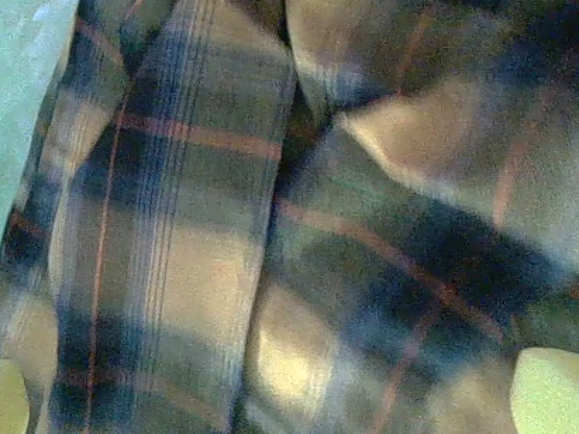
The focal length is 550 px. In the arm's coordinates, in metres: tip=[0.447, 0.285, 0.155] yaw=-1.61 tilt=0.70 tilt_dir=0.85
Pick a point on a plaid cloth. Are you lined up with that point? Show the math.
Plaid cloth: pixel (369, 133)
Spot straight below the gripper: (453, 260)
Offset right in the picture ≈ -0.026 m
Offset up in the picture ≈ 0.045 m
Picture right, in the arm's axes = (cos(yaw), sin(yaw)) = (cos(-1.61), sin(-1.61)) = (-0.039, -0.999)
Picture up, in the arm's axes = (-sin(yaw), cos(yaw)) = (0.999, -0.039)
Move = offset right * picture right + offset up * picture up = -0.026 * (-0.039, -0.999) + 0.045 * (0.999, -0.039) = (0.046, 0.024) m
Target = tip + move = (0.447, 0.285) + (0.046, 0.024) = (0.493, 0.309) m
Distance to move = sqrt(0.046^2 + 0.024^2) = 0.052 m
Lined up (within 0.02 m)? 0.052 >= 0.02, so no
